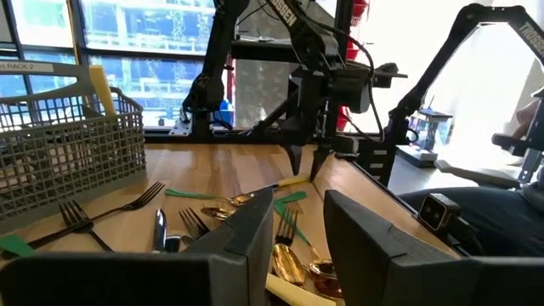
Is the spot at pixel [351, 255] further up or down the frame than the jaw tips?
The spot at pixel [351, 255] is further down in the frame.
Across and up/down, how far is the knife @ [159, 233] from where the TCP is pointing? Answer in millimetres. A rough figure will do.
That's 169 mm to the left and 173 mm down.
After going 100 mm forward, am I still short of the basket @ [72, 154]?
Yes
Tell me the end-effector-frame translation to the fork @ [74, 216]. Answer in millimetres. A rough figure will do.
It's 306 mm to the left, 166 mm down and 249 mm forward.
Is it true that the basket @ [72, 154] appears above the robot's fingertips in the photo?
Yes.
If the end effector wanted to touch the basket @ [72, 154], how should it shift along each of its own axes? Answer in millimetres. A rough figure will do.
In gripper coordinates, the offset from the fingertips to the basket @ [72, 154] is 315 mm to the left, 83 mm down and 289 mm forward.
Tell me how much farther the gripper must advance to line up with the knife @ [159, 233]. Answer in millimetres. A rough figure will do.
It's 221 mm.
